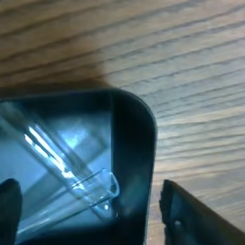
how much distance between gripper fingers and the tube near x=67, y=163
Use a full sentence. The gap from the gripper tips to the tube near x=67, y=163 is around 0.044m.
